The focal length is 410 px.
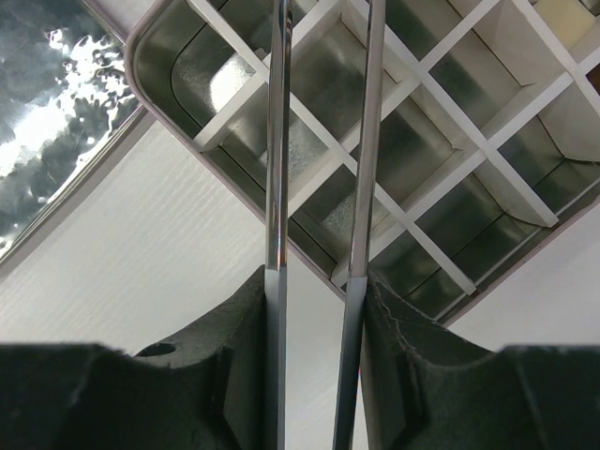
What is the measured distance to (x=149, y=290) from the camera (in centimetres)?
24.7

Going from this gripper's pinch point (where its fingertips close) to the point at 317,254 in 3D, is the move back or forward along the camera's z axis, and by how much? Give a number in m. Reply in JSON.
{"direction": "forward", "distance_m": 0.057}

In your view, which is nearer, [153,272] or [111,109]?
[111,109]

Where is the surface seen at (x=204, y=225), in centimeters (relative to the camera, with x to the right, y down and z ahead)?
(-5.4, 0.0, 23.6)

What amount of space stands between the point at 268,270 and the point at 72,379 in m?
0.08

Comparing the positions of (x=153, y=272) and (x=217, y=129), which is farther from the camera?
(x=153, y=272)

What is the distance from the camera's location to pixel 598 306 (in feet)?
0.77

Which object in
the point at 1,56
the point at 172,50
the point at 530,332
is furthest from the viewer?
the point at 530,332

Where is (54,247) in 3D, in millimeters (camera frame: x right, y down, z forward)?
(-144, 14, 244)

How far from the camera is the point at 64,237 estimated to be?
0.24 meters

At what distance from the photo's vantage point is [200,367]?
5.8 centimetres

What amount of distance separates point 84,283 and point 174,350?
0.21 metres

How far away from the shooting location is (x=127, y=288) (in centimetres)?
24.8

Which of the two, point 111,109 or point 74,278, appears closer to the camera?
point 111,109

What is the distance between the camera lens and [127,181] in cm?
23.2

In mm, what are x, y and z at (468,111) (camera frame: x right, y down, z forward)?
(90, -61, 211)

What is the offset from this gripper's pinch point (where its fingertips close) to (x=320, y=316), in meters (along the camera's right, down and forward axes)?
(0.007, 0.038, 0.096)

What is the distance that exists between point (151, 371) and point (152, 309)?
222 mm

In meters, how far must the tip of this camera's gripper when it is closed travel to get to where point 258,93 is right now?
0.08

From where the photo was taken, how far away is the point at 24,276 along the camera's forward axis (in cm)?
24.9

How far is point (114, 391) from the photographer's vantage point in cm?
4.1

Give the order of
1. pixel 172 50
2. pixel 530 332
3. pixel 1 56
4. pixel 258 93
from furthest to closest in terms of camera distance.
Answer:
pixel 530 332
pixel 1 56
pixel 172 50
pixel 258 93

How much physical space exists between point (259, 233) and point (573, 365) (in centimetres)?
20.9

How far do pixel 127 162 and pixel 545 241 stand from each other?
21.5 centimetres

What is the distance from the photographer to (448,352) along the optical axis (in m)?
0.07

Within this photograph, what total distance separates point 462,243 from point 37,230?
0.24m

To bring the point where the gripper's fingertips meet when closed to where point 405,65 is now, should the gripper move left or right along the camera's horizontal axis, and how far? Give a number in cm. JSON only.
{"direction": "right", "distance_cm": 3.7}
